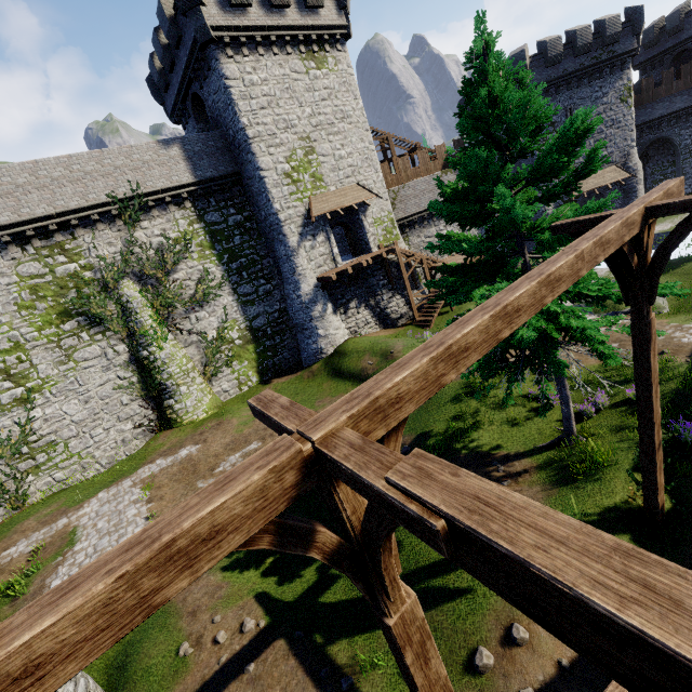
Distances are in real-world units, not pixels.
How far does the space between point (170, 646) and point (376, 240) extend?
2475 centimetres

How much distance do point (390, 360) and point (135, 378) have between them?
15442mm

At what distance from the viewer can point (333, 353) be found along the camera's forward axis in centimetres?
2420

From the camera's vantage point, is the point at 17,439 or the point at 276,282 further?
the point at 276,282

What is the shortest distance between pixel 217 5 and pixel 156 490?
82.9 feet

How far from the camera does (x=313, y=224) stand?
2348 centimetres

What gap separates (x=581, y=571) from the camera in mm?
1052

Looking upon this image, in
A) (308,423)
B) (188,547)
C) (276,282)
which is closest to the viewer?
(188,547)

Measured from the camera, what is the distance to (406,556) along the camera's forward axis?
8734 mm

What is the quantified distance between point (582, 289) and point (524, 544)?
8.82 meters

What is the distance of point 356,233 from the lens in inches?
1041

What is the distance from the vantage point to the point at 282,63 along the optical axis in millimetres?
21391

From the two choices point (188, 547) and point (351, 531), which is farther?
point (351, 531)

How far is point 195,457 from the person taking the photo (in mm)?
17797

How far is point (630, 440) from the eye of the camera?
9664mm

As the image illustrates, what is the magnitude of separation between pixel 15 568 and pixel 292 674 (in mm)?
13778

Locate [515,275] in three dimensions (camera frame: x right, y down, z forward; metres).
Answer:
(4.15, -1.74, 8.48)

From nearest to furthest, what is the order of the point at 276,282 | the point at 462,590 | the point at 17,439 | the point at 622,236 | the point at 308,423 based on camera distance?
the point at 308,423
the point at 622,236
the point at 462,590
the point at 17,439
the point at 276,282

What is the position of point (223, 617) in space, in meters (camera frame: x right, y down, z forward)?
(-3.22, 7.14, 9.09)

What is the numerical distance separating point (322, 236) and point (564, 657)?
75.0ft

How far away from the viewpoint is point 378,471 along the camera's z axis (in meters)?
1.82

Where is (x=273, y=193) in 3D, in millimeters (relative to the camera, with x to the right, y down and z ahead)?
(-4585, -9611, 21734)

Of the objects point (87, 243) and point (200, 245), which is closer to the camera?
point (87, 243)
